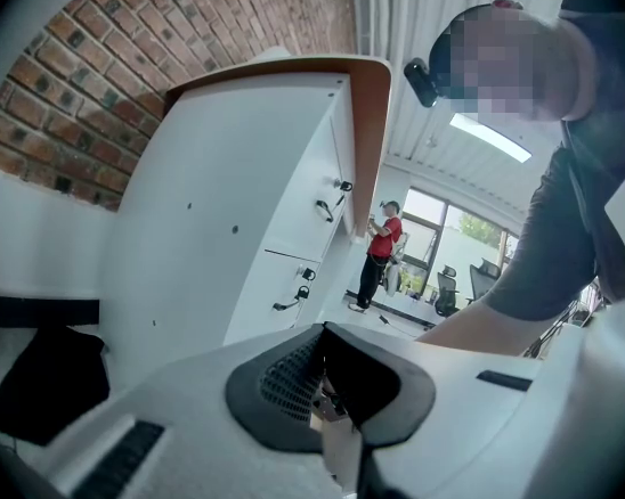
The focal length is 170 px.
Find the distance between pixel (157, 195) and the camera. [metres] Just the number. 0.236
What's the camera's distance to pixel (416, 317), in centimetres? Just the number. 275.4
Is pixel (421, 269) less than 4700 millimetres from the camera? Yes.
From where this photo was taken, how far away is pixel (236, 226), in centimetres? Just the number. 18.4
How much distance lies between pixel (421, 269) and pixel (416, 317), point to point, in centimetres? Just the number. 92.4
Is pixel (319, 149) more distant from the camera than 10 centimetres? Yes.
